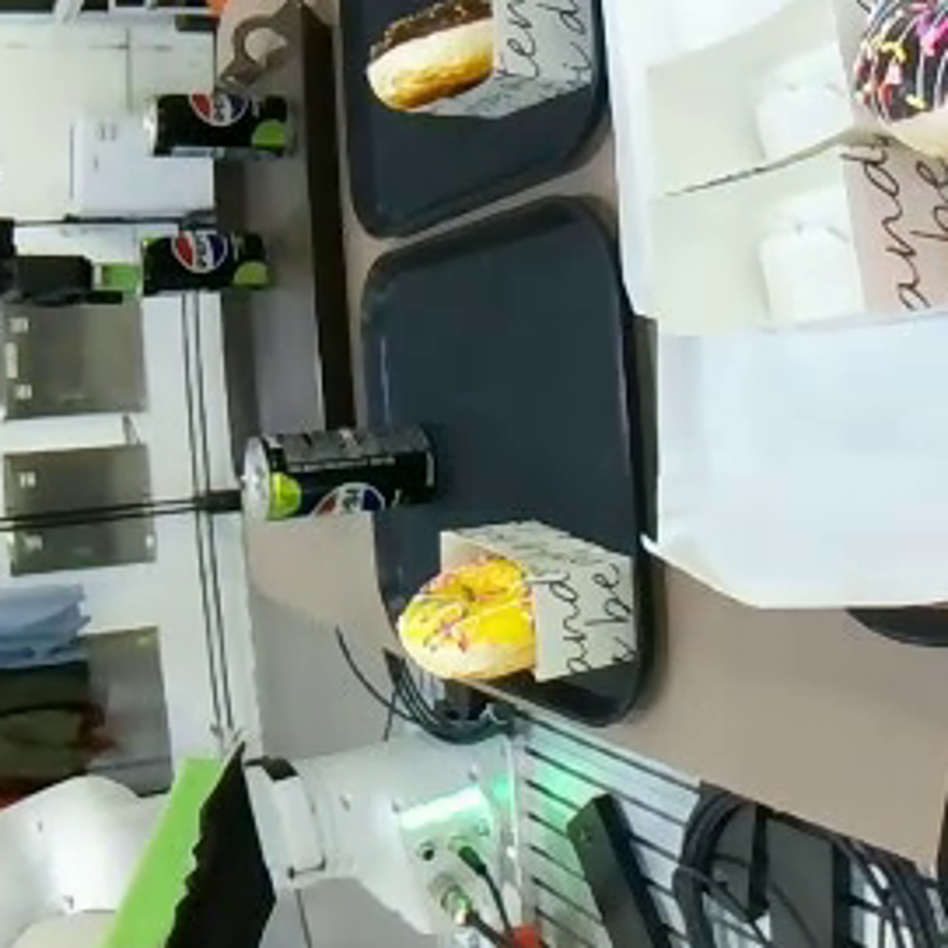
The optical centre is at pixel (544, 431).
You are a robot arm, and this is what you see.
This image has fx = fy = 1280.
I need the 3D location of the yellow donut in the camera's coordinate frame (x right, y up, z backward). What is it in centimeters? (-3.6, -9.1, -58.8)
